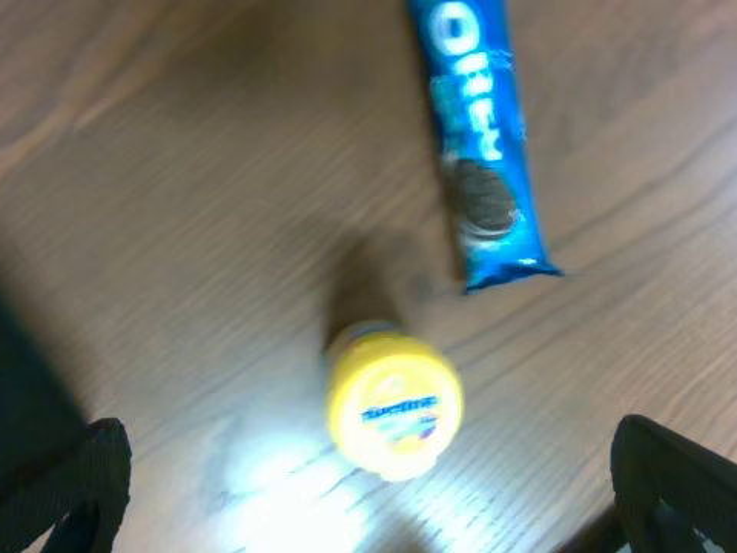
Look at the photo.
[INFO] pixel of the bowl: can't see any bowl
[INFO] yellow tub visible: yes
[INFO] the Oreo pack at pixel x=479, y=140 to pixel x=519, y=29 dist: 10 cm
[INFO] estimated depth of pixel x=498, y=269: 27 cm
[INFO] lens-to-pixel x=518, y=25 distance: 30 cm
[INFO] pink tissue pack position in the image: no pink tissue pack visible
